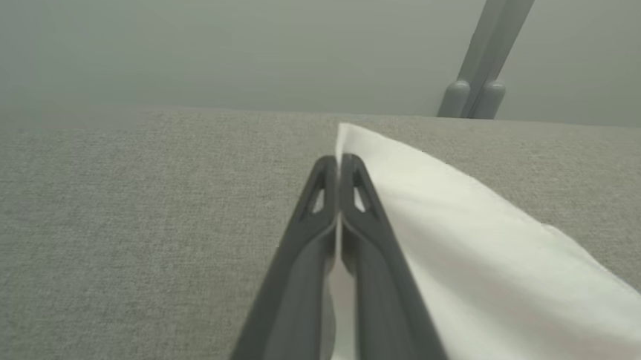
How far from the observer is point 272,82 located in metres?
0.552

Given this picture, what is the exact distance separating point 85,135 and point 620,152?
16.74 inches

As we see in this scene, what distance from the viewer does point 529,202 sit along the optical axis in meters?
0.236

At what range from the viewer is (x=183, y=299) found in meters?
0.173

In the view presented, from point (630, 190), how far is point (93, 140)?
388mm

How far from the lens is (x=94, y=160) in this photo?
23.3cm

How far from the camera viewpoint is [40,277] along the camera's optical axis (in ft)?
0.575

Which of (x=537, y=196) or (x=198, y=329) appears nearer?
(x=198, y=329)

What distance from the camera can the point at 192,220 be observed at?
204 mm

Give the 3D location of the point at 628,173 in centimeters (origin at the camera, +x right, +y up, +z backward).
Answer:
(24.2, 0.5, -27.3)

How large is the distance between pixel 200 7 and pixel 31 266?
39.8cm

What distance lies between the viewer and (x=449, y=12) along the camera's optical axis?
0.479m

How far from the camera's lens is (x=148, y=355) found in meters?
0.156

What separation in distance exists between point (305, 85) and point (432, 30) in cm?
20.6

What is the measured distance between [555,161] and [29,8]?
2.109 ft

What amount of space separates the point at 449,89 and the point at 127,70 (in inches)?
19.92

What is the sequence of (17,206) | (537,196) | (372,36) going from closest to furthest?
(17,206), (537,196), (372,36)

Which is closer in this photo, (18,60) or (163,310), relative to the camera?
(163,310)

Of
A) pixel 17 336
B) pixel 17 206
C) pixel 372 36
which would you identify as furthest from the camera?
pixel 372 36

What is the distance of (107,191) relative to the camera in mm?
215

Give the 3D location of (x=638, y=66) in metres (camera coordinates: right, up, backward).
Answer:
(0.519, 0.184, -0.546)

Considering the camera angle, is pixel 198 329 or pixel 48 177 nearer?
pixel 198 329

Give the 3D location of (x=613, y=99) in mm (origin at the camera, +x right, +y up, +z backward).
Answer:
(511, 140, -594)
